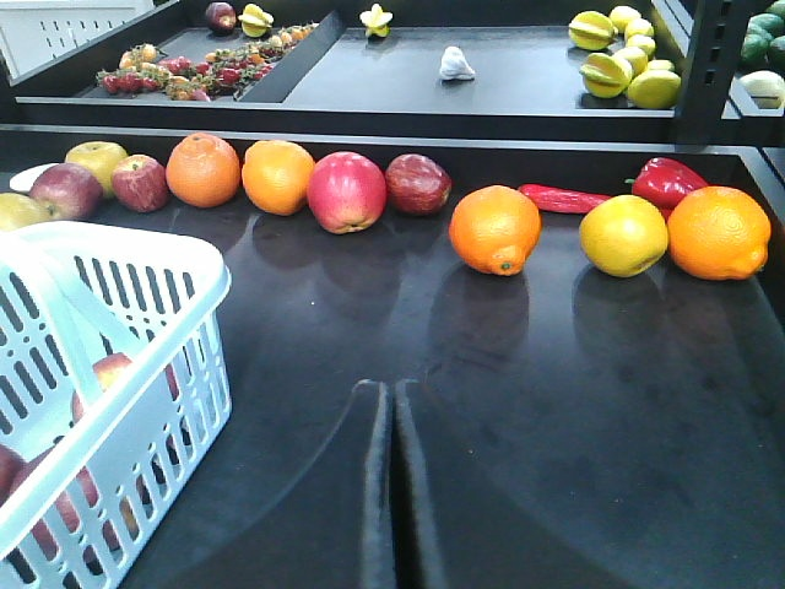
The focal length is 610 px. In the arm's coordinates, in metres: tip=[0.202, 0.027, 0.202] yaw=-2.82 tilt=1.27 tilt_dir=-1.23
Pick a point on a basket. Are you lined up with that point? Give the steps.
Basket: pixel (86, 512)
Going straight down, the gripper lands: below the image
Offset right in the image ≈ -0.179 m
Offset up in the image ≈ 0.108 m
Image right, in the arm's axes = (cos(yaw), sin(yaw)) = (cos(-2.82), sin(-2.82)) = (-0.949, -0.316)
Image up, in the arm's axes = (-sin(yaw), cos(yaw)) = (0.316, -0.949)
Move = offset right × image right + offset up × image up = -0.179 × (-0.949, -0.316) + 0.108 × (0.316, -0.949) = (0.204, -0.046) m
Goal = tip + move = (0.202, 0.027) + (0.204, -0.046) = (0.406, -0.019) m
Length of the move = √(0.204² + (-0.046)²) = 0.209 m
Lined up (within 0.02 m)? 0.209 ≥ 0.02, so no
